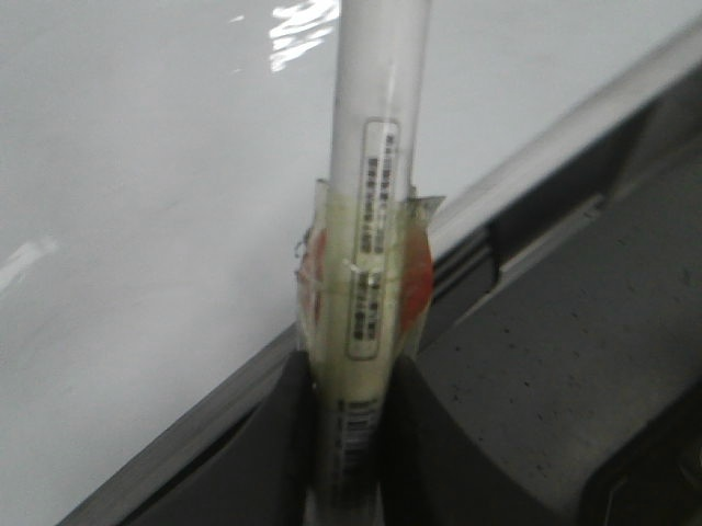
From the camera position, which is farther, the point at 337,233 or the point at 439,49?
the point at 439,49

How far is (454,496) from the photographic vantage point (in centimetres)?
6.7

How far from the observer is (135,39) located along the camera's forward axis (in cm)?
18.5

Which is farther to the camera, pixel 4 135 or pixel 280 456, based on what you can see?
pixel 4 135

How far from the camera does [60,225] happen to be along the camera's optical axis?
0.648ft

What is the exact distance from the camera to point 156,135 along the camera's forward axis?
0.20 meters

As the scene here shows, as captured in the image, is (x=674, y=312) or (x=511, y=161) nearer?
(x=511, y=161)

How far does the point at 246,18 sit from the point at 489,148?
4.60 inches

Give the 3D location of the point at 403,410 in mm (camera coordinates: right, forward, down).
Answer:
(9, 90, 28)

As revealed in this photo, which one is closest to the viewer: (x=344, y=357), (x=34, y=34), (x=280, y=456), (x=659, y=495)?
(x=280, y=456)

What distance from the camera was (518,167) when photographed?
9.62 inches

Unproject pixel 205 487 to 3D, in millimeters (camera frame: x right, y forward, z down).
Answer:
(-18, 67, 30)

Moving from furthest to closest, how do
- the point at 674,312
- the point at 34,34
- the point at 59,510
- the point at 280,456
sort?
1. the point at 674,312
2. the point at 59,510
3. the point at 34,34
4. the point at 280,456

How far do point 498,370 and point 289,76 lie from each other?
2.916 ft

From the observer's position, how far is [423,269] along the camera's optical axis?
0.11 metres

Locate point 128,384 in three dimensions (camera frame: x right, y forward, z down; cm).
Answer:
(-9.4, 22.9, 6.0)

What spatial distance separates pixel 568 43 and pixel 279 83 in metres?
0.13

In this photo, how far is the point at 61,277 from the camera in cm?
20.4

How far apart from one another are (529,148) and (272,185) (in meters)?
0.12

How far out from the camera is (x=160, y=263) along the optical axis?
214 mm

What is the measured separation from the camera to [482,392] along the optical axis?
39.06 inches

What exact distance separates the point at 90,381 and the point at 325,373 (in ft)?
0.54

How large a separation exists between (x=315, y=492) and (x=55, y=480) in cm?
18.5
